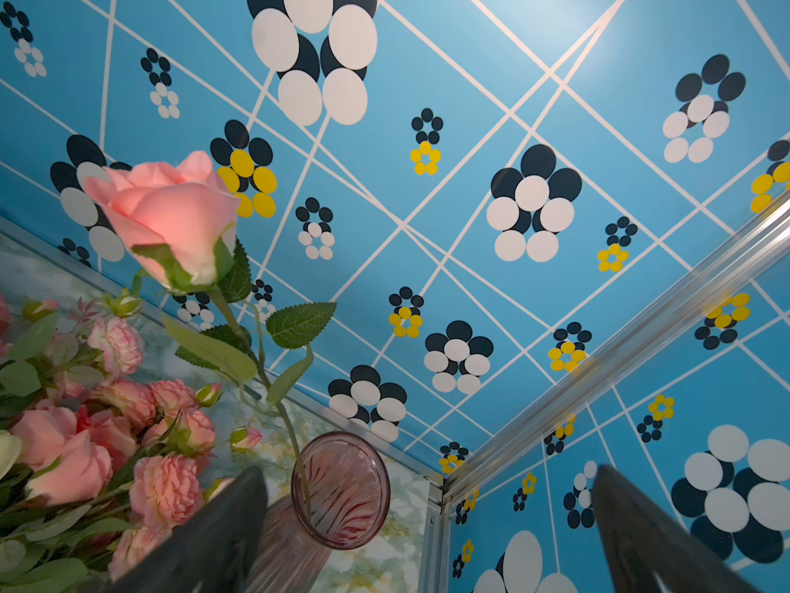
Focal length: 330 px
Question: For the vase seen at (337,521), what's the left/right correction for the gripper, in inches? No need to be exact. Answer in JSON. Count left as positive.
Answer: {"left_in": 3}

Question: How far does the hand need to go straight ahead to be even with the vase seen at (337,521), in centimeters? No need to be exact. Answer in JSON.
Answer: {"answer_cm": 12}

